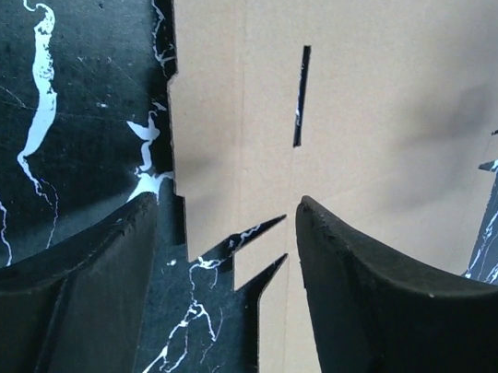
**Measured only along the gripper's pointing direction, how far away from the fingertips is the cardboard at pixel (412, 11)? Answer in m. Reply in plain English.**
Along where the gripper points, the separation between its tips and the cardboard at pixel (412, 11) is 0.100 m.

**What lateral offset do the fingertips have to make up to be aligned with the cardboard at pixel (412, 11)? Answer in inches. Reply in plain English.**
To be in line with the cardboard at pixel (412, 11), the fingertips should slide 3.7 in right.

